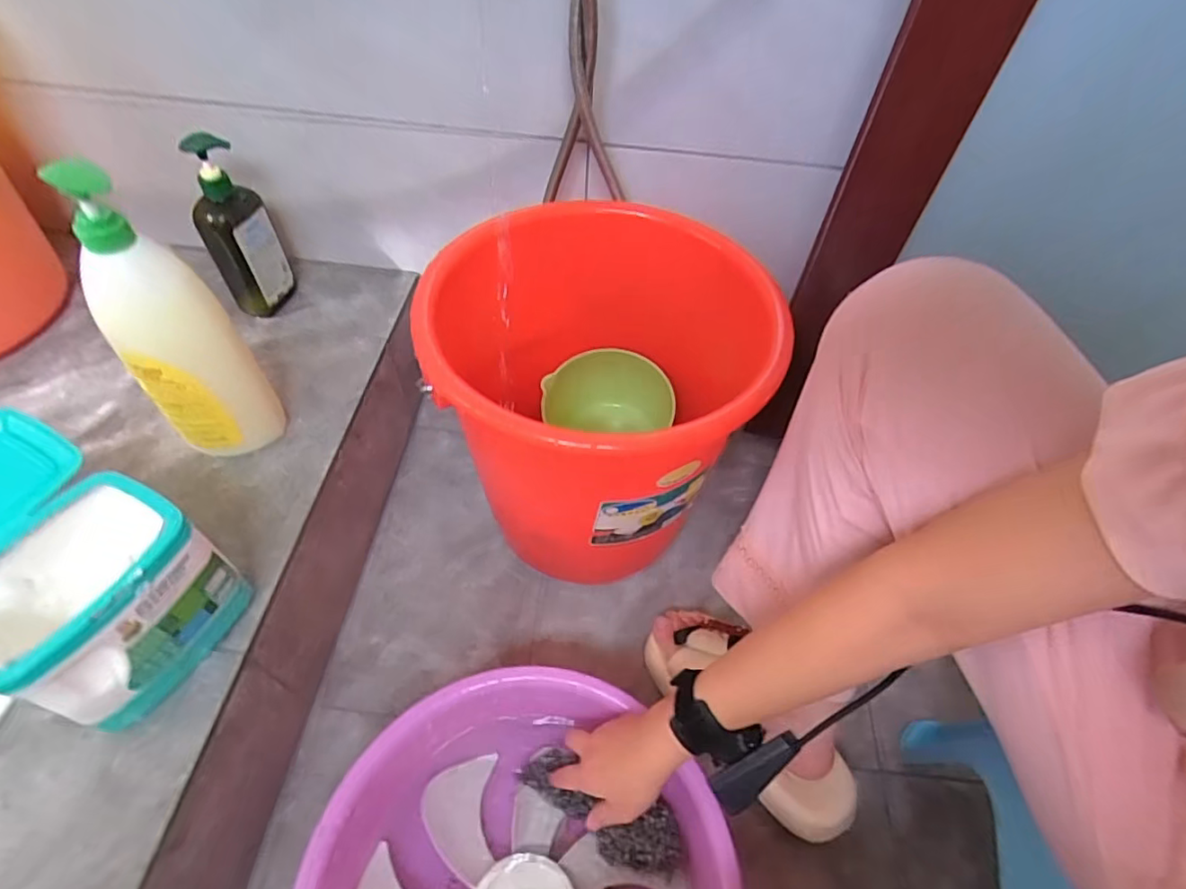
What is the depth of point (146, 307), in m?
0.485
